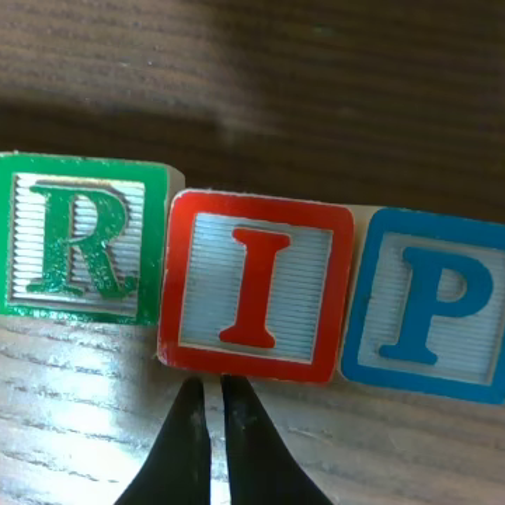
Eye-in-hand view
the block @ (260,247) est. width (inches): 1.1
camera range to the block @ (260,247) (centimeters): 7.3
